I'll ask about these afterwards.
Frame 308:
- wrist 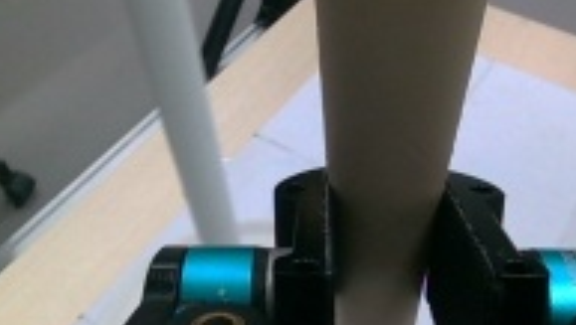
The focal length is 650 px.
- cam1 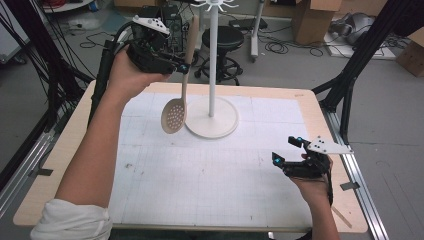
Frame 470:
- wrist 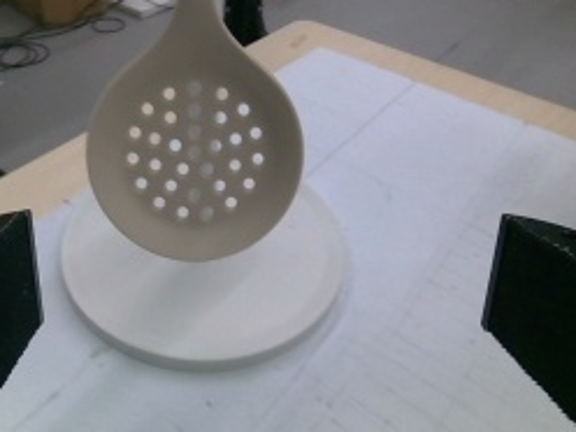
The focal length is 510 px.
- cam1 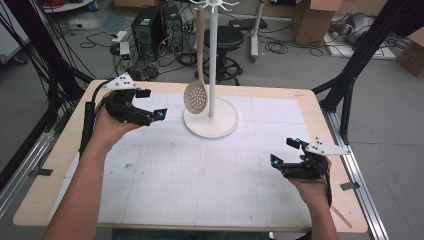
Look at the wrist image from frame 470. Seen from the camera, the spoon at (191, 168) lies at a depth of 24 centimetres.
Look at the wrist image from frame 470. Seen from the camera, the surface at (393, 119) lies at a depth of 54 centimetres.
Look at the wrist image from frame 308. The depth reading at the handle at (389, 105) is 8 centimetres.
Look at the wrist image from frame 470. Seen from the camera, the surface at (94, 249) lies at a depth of 35 centimetres.
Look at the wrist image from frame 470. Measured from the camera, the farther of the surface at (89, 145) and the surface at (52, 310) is the surface at (52, 310).
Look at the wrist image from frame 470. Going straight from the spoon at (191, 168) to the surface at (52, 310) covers 16 centimetres.
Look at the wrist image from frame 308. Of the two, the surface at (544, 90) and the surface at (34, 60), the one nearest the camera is the surface at (544, 90).
